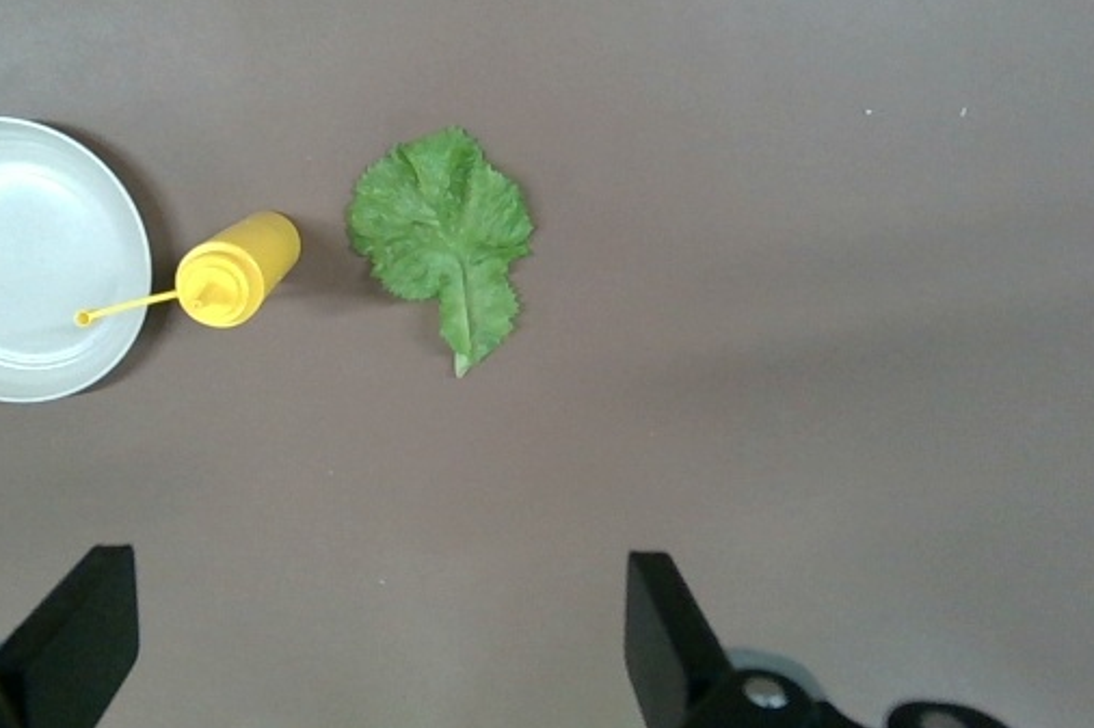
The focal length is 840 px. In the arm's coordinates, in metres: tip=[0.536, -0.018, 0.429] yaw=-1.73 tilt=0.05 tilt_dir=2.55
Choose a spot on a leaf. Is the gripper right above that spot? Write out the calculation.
Leaf: at (442, 225)
Going straight down, the gripper lands at: (433, 260)
Offset right in the image ≈ 0.006 m
Offset up in the image ≈ 0.023 m
Image right, in the arm's axes = (cos(yaw), sin(yaw)) = (cos(-1.73), sin(-1.73)) = (-0.159, -0.987)
Image up, in the arm's axes = (-sin(yaw), cos(yaw)) = (0.987, -0.159)
Move = offset right × image right + offset up × image up = 0.006 × (-0.159, -0.987) + 0.023 × (0.987, -0.159) = (0.022, -0.010) m
Goal = tip + move = (0.536, -0.018) + (0.022, -0.010) = (0.558, -0.028) m
Length of the move = √(0.022² + (-0.010)²) = 0.024 m
Lined up (within 0.02 m)? 0.024 ≥ 0.02, so no
